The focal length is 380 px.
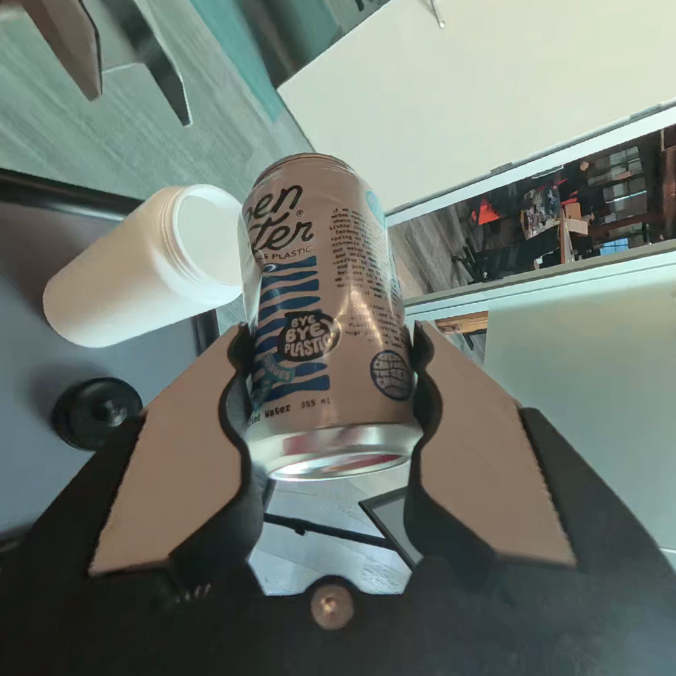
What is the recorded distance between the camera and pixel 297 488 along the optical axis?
1.868 m

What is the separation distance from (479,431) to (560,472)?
0.056 feet

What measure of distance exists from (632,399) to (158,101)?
2.039 metres

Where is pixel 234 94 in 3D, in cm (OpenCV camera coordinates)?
(-51.1, -118.2, 194.9)

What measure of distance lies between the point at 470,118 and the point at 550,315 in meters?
1.149

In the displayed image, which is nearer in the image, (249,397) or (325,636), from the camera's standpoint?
(325,636)

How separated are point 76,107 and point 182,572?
1748 millimetres

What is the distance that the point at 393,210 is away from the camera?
102.09 inches

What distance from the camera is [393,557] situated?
8.113 ft

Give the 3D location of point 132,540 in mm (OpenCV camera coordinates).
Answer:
(-34, 34, 61)

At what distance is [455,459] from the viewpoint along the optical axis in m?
0.078

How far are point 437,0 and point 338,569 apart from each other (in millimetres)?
2743

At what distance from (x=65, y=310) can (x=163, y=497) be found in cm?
28.9

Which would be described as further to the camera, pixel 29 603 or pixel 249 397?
pixel 249 397

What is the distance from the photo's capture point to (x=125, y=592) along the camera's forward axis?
54mm

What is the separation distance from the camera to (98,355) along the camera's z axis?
342 mm

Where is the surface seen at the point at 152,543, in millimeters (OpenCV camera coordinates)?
(-31, 34, 61)

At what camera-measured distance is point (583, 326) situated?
1421 millimetres

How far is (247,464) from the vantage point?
2.99 inches

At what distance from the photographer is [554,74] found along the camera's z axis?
1.792m
